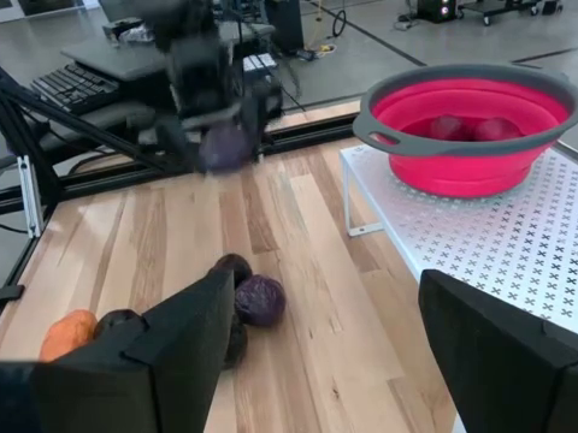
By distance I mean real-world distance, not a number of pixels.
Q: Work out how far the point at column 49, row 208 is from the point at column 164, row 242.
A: ~30.5 centimeters
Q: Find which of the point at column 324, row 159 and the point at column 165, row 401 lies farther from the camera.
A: That would be the point at column 324, row 159.
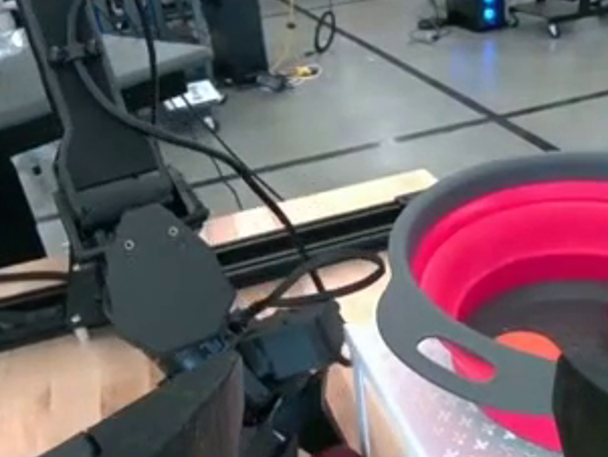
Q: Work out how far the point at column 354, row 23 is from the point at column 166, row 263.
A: ~523.1 centimeters
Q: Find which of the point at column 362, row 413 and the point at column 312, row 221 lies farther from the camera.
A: That would be the point at column 312, row 221.
